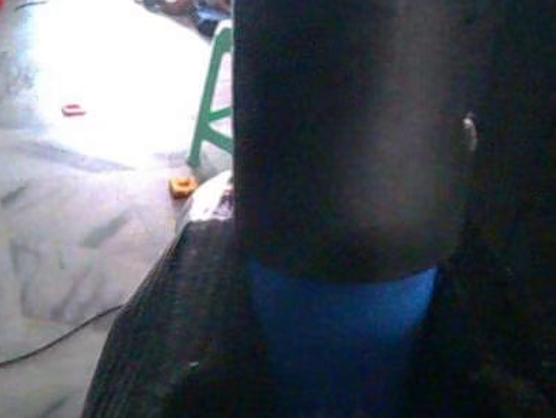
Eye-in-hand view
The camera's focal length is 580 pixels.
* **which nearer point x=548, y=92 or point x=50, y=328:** point x=548, y=92
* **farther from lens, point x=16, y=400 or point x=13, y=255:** point x=13, y=255
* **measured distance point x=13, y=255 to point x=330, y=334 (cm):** 135.8
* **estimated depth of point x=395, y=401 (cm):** 7.1
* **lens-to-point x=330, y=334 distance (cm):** 6.2
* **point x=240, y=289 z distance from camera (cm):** 6.7
